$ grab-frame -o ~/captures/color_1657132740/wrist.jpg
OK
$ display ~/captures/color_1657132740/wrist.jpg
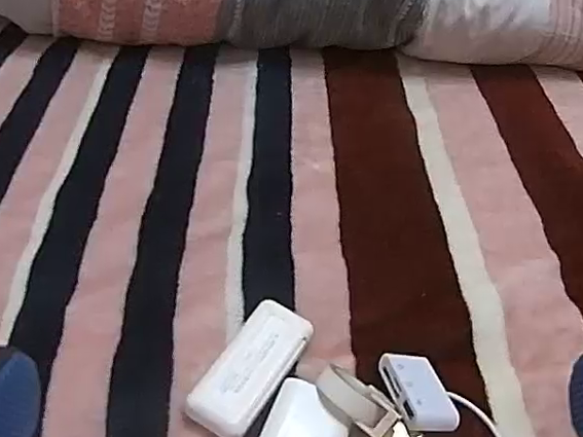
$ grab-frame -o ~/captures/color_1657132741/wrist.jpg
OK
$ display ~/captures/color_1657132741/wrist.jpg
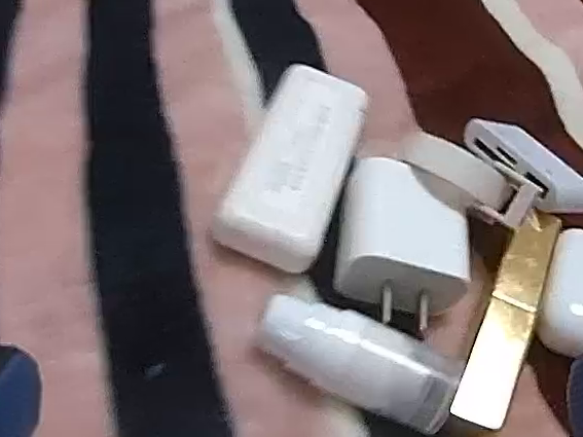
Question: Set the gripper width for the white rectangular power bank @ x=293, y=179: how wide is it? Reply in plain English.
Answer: The white rectangular power bank @ x=293, y=179 is roughly 0.036 metres across.

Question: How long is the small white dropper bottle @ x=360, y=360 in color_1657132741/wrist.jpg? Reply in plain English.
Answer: Along its longest axis, the small white dropper bottle @ x=360, y=360 in color_1657132741/wrist.jpg measures 0.061 metres.

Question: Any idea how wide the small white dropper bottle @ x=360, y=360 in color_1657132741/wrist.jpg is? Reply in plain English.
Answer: To grasp the small white dropper bottle @ x=360, y=360 in color_1657132741/wrist.jpg, the gripper must open about 0.025 metres.

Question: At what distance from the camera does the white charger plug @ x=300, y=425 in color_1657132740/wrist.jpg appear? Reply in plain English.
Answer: From the lens, the white charger plug @ x=300, y=425 in color_1657132740/wrist.jpg is about 0.299 metres away.

